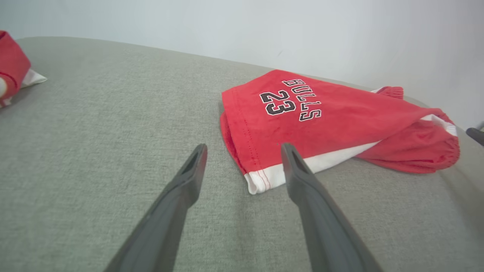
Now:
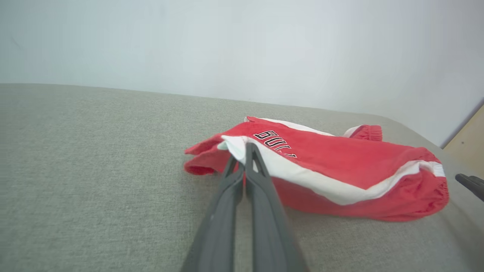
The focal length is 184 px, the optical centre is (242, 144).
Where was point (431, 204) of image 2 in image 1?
[442, 156]
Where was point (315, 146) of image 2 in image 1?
[337, 95]
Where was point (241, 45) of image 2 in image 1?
[269, 12]
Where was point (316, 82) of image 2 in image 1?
[342, 56]
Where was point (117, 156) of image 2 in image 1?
[160, 93]
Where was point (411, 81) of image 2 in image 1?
[443, 63]
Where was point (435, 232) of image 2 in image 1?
[444, 189]
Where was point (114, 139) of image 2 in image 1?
[156, 81]
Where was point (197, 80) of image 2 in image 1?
[223, 46]
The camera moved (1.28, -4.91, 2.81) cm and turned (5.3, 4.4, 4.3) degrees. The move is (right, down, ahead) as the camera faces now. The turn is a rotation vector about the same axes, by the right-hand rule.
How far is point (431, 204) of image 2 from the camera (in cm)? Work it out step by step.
In image 1: (442, 156)
Lens distortion: too large to triangulate
Depth by eye ≈ 20.7 cm
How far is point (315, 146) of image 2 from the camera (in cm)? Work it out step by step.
In image 1: (337, 95)
Lens distortion: small
Without the rotation = (337, 95) rotated by (-5.3, -4.4, -4.3) degrees = (315, 108)
Parallax in y = 108 - 146 = -38 px
Pixels from centre = 108 - 144 = -36 px
Depth = (focal length * move down - pixels from centre * move ahead) / parallax = (184 * (-4.91) - (-36) * 2.81) / (-38) = (-903.44 - (-101.16)) / (-38) = -802.28 / (-38) = 21.1 cm
